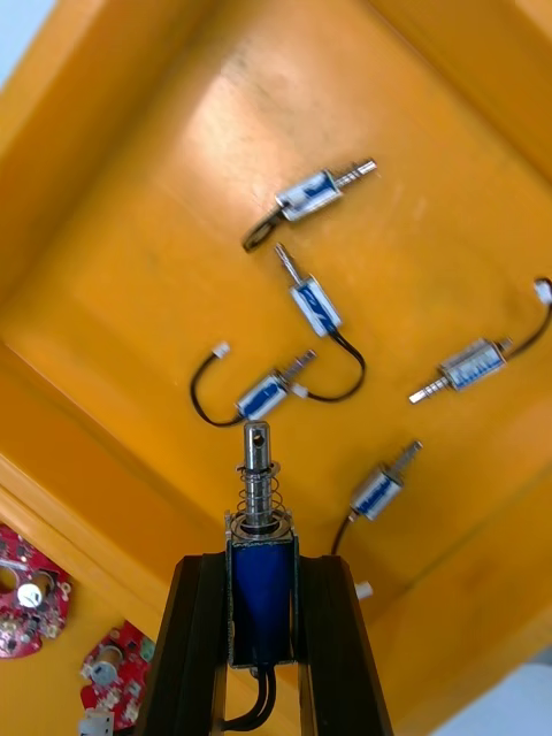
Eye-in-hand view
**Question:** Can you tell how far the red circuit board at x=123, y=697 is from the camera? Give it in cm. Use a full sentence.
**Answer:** The image puts the red circuit board at x=123, y=697 at a depth of 30.1 cm.

